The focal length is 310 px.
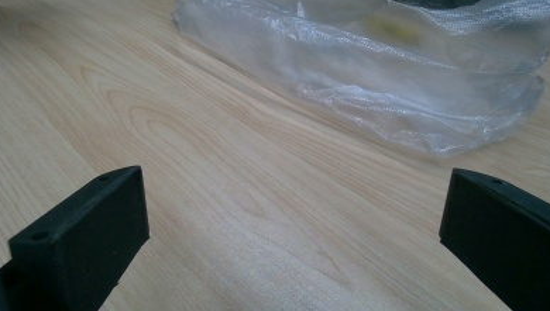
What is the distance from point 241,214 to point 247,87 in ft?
0.41

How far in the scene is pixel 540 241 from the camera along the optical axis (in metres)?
0.06

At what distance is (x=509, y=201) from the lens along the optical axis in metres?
0.07

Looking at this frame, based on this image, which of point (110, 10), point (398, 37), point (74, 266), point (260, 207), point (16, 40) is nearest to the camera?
point (74, 266)

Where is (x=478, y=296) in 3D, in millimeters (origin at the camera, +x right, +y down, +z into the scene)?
(89, 61, 135)

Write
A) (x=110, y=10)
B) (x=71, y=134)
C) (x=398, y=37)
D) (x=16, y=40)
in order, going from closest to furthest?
(x=71, y=134), (x=398, y=37), (x=16, y=40), (x=110, y=10)

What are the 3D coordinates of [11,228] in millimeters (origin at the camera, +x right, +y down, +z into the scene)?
(-116, 32, 131)

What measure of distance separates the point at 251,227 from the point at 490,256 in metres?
0.10

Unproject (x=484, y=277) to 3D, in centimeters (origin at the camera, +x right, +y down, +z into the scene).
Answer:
(5.3, 3.1, 7.9)

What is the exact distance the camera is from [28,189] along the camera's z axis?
147 millimetres

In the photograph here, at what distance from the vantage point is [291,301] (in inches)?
4.85

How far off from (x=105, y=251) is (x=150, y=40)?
26.9 centimetres

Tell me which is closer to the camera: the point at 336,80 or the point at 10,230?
the point at 10,230

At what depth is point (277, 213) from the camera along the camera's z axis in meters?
0.15

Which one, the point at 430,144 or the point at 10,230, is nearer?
the point at 10,230

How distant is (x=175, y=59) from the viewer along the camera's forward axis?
0.869 ft

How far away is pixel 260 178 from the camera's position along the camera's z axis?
0.565 feet

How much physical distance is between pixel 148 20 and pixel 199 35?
85mm

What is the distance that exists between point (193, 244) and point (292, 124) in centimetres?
10.9

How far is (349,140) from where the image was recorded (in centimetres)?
20.8

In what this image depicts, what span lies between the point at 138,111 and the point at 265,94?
93mm

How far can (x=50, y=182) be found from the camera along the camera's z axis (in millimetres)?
151

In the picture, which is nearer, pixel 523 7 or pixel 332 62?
pixel 523 7
